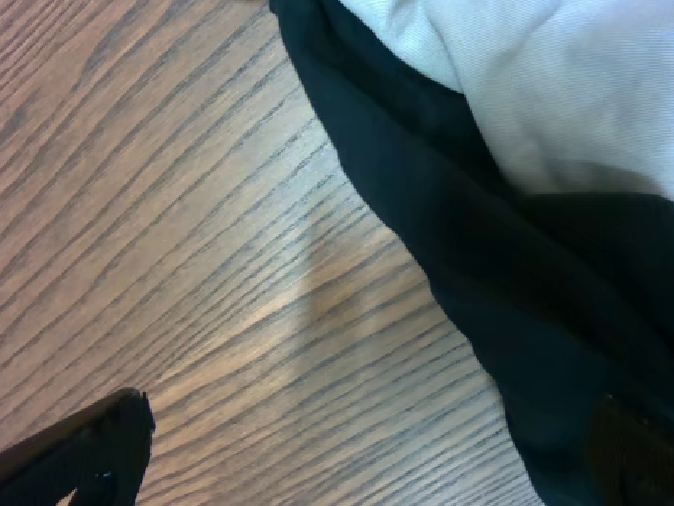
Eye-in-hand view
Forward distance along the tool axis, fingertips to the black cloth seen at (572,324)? Roughly 1.1 inches
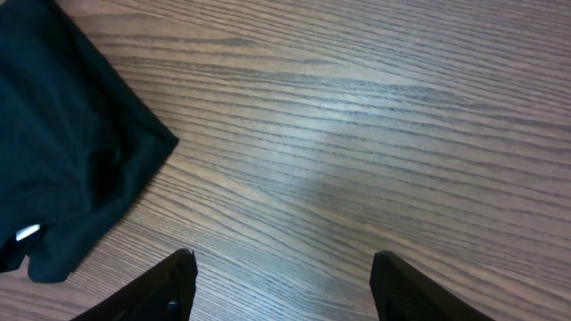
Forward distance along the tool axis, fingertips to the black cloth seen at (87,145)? Roughly 6.3 inches
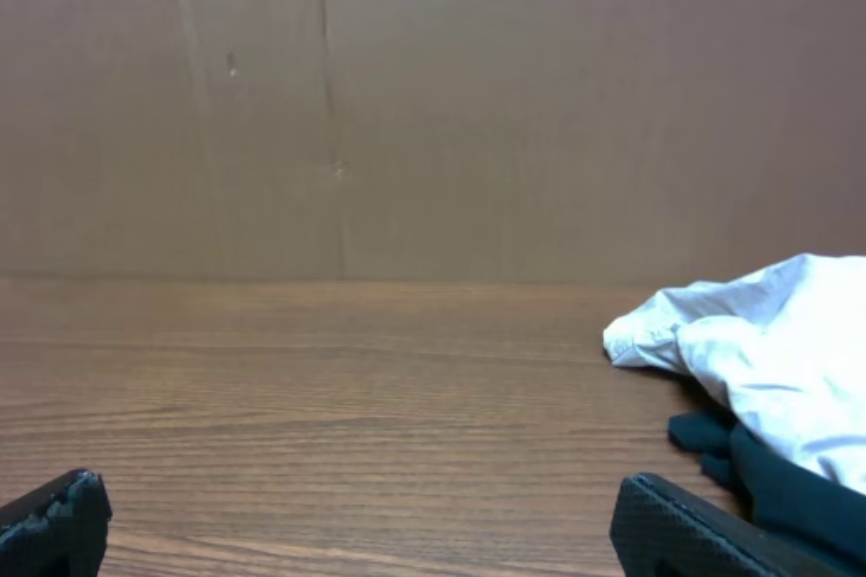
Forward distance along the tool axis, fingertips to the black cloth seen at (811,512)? Roughly 4.6 inches
